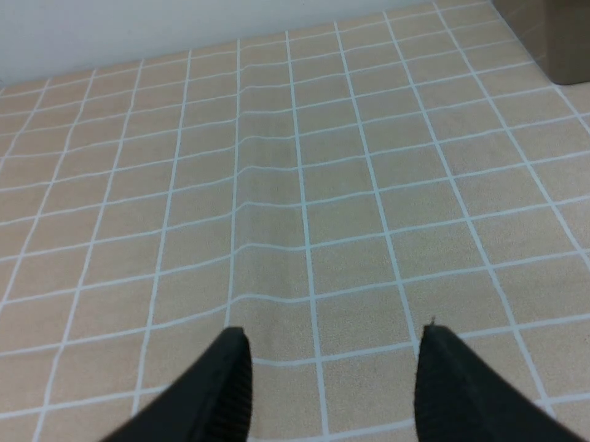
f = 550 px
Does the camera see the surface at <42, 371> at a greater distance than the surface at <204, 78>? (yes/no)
No.
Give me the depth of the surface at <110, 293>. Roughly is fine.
336 millimeters.
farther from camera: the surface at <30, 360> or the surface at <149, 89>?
The surface at <149, 89>.
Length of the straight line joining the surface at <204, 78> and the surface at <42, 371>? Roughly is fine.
306 millimeters.
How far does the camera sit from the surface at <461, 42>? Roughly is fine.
478 millimeters.
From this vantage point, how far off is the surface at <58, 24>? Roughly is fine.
563 millimeters.
